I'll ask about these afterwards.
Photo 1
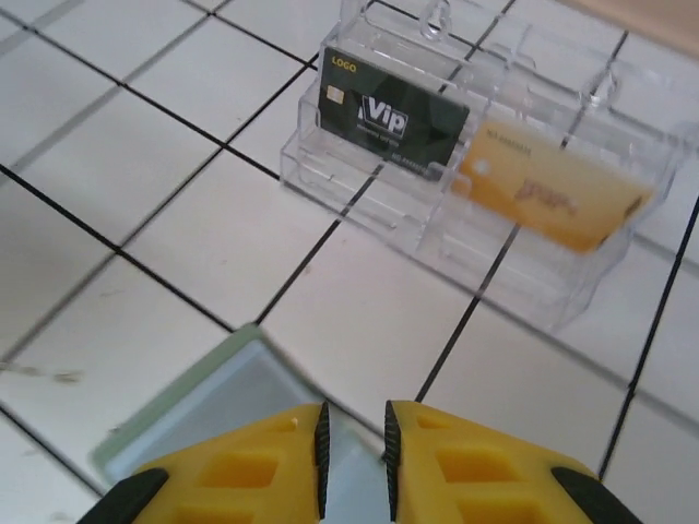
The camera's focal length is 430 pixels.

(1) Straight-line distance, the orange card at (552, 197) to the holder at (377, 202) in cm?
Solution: 10.5 cm
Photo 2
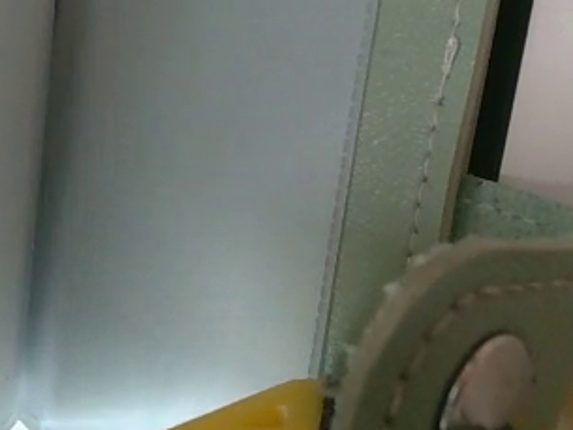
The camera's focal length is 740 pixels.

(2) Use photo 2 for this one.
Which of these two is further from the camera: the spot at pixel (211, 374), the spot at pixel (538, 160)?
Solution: The spot at pixel (211, 374)
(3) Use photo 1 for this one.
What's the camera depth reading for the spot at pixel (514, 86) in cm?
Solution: 33.6 cm
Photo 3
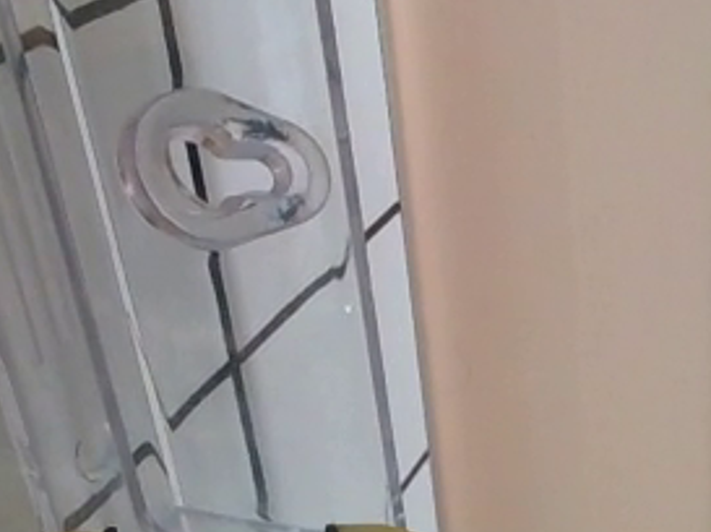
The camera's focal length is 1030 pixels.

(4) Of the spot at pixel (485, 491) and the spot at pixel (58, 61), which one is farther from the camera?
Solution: The spot at pixel (485, 491)
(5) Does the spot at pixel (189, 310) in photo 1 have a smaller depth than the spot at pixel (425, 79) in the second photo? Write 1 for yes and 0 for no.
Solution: 0
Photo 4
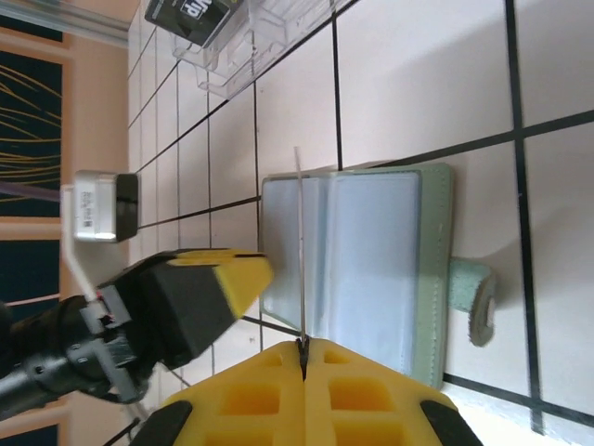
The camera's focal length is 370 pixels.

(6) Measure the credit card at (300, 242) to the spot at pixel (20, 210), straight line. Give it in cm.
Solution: 66.4 cm
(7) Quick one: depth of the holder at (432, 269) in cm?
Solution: 16.1 cm
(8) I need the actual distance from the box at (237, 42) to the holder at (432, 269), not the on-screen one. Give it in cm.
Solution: 26.2 cm
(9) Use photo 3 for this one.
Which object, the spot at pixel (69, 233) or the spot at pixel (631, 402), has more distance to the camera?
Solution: The spot at pixel (631, 402)
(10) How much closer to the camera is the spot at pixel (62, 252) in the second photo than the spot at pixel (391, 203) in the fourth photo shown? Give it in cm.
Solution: 5.8 cm
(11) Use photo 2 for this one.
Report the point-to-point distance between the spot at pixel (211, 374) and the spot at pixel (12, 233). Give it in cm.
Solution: 4.2 cm
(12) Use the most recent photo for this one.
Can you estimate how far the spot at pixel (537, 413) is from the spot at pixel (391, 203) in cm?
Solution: 10.1 cm
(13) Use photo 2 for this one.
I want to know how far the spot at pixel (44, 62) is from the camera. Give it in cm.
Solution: 11.8 cm
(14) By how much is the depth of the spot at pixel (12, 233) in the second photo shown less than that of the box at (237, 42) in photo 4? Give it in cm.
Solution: 19.5 cm
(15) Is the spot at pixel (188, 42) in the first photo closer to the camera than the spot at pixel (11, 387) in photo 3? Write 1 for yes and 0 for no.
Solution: 0
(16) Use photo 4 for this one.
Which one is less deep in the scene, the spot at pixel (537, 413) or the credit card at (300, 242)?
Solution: The spot at pixel (537, 413)
